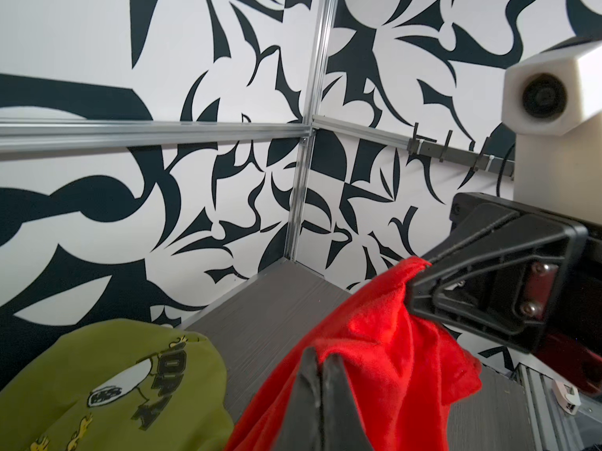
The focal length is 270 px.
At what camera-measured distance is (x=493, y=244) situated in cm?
13.2

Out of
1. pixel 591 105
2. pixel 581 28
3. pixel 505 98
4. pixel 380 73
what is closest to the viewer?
pixel 591 105

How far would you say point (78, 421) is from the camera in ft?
1.24

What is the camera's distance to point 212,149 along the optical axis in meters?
0.58

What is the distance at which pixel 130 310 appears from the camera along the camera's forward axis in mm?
554

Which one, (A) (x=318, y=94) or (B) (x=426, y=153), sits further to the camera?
(A) (x=318, y=94)

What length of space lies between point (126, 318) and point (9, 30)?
1.369 feet

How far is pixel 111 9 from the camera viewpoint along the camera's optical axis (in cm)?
36.3

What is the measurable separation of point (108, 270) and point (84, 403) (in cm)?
19.1

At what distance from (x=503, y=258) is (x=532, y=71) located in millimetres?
90

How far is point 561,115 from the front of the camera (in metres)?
0.12

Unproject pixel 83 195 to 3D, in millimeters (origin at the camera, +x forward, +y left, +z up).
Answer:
(426, 331, 44)

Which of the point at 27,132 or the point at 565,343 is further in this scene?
the point at 27,132

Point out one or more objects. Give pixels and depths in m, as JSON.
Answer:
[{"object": "cloth", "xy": [380, 347], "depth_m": 0.105}]

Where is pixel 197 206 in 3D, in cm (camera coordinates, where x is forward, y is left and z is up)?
(60.4, 22.8, 4.2)

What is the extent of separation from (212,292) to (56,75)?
0.52 m

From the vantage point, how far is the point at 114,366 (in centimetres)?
44.7

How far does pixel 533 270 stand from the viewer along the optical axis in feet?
0.43
